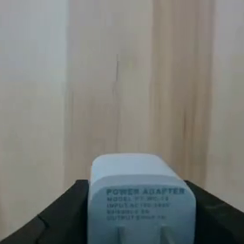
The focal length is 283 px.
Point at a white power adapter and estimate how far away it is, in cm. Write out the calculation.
Position in the image: (132, 219)
Endpoints: (87, 217), (194, 217)
Span in the image = 194 - 87 = 107 px
Real span: about 3.1 cm
Distance = focal length * real span / span in the image = 283 * 3.1 / 107 = 8.2 cm
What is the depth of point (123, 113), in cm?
14.6
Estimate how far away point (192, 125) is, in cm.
15.1
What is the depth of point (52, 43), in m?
0.138
